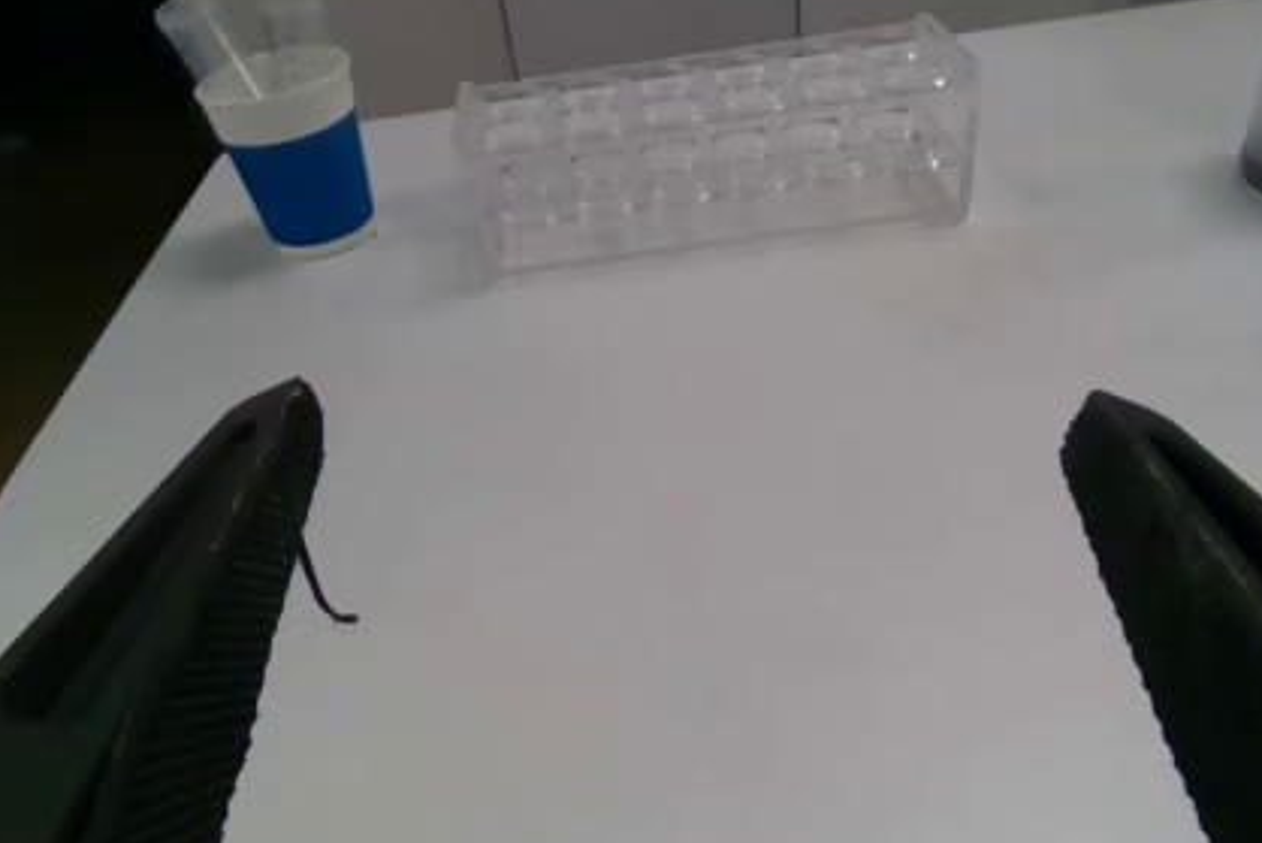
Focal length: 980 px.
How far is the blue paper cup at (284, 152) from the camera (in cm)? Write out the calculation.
Actual span ≈ 10.1 cm
Opposite edges: (269, 57), (302, 256)
Apparent span = √((302 − 269)² + (256 − 57)²) = 202 px
Distance = focal length × actual span / apparent span = 980 × 10.1 / 202 = 49.0 cm
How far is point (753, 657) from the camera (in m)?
0.30
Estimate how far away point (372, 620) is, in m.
0.33
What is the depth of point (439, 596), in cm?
33.3
